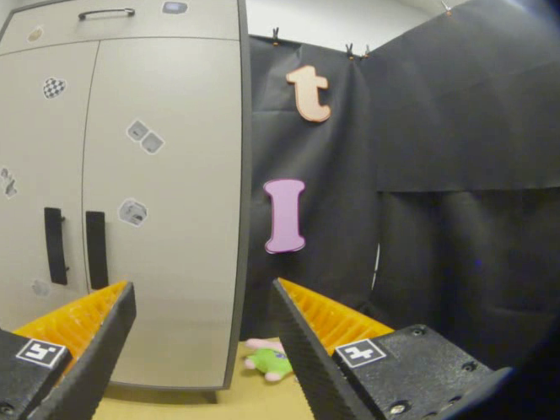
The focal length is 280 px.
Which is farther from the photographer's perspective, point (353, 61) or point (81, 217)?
point (353, 61)

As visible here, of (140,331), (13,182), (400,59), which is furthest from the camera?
(400,59)

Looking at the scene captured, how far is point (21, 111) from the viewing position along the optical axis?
26.7cm

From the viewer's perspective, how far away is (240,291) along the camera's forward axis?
44.0 centimetres

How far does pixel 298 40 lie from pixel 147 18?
0.958 metres

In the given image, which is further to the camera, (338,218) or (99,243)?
(338,218)

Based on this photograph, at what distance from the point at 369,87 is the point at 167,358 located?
1.408 metres

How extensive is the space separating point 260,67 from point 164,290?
1026 millimetres

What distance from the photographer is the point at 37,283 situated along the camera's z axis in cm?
31.7

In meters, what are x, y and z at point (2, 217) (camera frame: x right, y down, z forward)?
(-0.458, 0.033, 0.275)

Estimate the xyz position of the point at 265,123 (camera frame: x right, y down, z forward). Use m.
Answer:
(-0.045, -0.376, 1.001)

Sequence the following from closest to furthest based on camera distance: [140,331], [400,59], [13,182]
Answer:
[13,182] → [140,331] → [400,59]

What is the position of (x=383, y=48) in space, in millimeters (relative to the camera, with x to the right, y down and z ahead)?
(587, -844, 1049)

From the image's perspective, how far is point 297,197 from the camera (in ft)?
3.444

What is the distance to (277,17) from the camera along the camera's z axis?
40.19 inches

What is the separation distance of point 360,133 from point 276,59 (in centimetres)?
52.6

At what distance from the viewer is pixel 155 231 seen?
0.380 meters

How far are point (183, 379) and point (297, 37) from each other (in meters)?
1.497

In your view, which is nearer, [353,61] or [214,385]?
[214,385]

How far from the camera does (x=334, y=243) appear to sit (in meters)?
1.145

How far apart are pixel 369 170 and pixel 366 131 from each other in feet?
0.655

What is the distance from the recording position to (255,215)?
100.5cm

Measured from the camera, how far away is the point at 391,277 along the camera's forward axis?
111.9 centimetres
